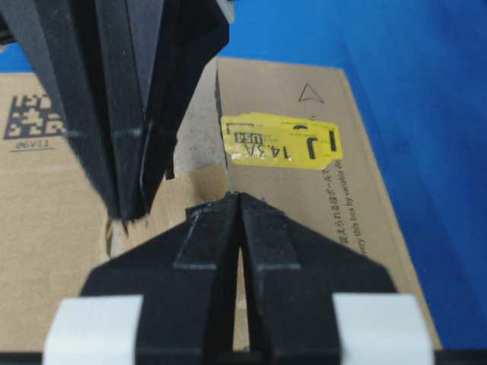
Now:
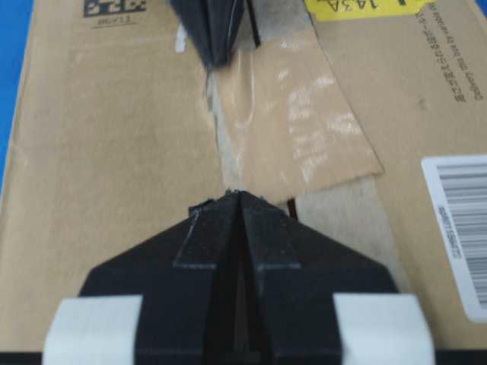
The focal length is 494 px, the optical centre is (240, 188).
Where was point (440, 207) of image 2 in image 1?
out of view
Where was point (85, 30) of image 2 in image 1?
[2, 152]
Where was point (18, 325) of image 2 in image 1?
out of view
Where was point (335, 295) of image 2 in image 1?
on the gripper
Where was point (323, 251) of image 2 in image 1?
on the gripper
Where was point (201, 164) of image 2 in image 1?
hidden
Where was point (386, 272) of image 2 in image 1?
on the gripper
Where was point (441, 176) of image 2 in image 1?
hidden
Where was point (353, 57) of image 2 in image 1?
hidden
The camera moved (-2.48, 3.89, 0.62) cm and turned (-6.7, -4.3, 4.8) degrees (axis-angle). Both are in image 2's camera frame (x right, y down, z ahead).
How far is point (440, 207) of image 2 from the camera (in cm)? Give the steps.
Same point in image 1: out of view, so can't triangulate
Depth by eye ≈ 17.3 cm
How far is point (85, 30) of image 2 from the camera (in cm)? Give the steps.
Same point in image 1: (2, 152)
Lens distortion: small
With the camera's turn undone = (2, 152) rotated by (6.7, 4.3, -4.8) degrees = (39, 114)
Parallax in y = 114 − 30 = 84 px
Pixels from centre = 114 − 188 = -74 px
Depth = (focal length × move down − pixels from centre × move ahead) ÷ parallax = (494 × 3.89 − (-74) × 0.62) ÷ 84 = (1921.66 − (-45.88)) ÷ 84 = 1967.54 ÷ 84 = 23.4 cm
